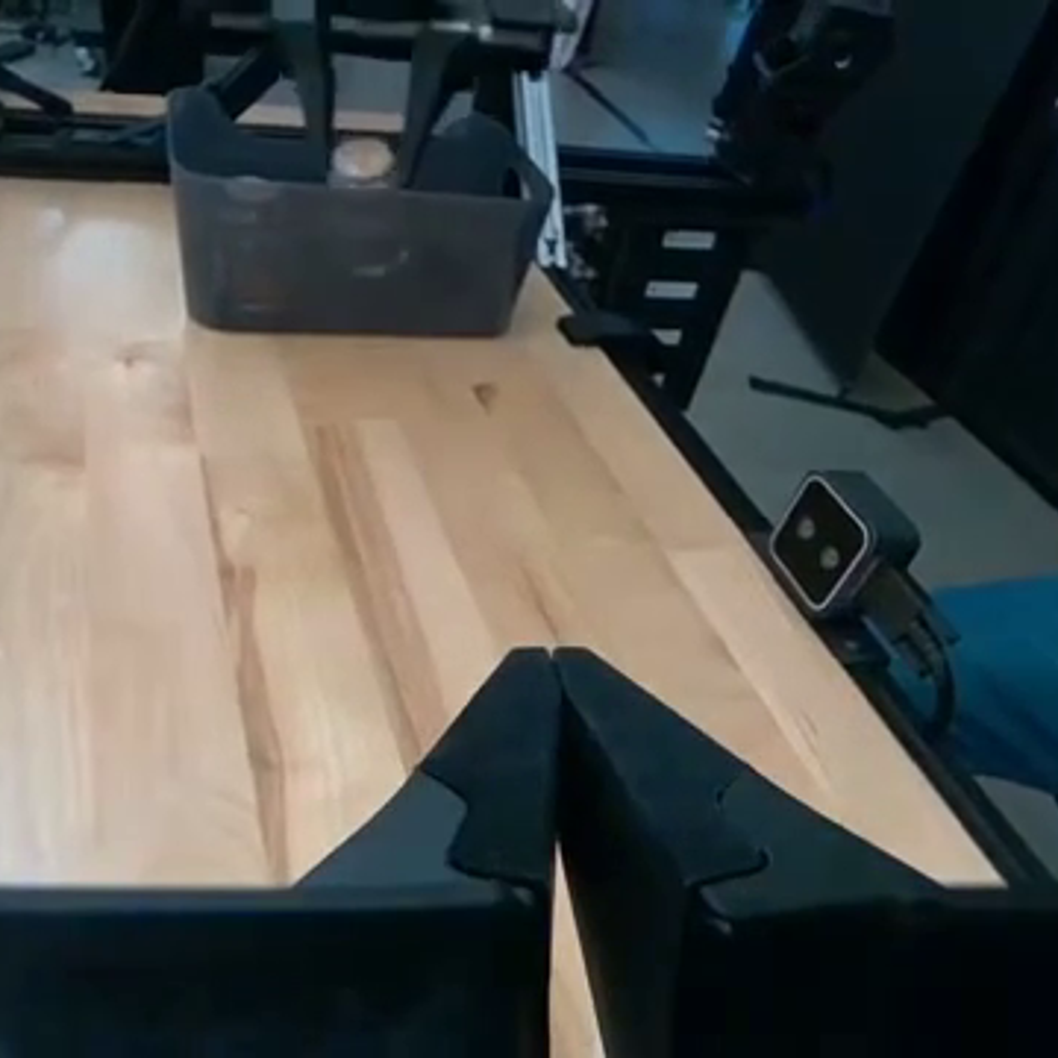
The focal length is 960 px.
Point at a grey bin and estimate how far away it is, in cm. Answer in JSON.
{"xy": [321, 260], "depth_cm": 48.3}
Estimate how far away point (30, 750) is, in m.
0.286
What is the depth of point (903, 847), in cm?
31.2
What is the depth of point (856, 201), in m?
2.184
